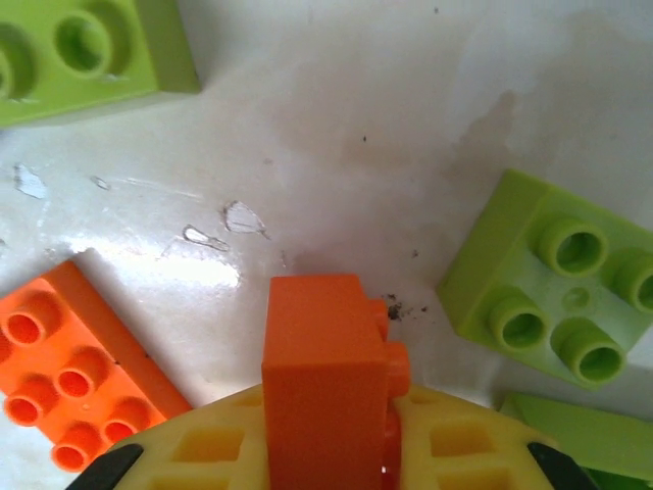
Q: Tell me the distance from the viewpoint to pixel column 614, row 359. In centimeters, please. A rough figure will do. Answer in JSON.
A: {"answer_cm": 7}
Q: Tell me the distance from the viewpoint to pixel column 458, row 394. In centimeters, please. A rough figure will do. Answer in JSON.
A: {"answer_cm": 10}
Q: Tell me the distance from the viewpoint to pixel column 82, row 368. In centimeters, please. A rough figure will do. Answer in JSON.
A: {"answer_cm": 9}
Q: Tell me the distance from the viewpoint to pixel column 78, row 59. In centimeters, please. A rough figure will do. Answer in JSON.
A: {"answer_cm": 6}
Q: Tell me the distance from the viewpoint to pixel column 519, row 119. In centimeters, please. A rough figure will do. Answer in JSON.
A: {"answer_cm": 8}
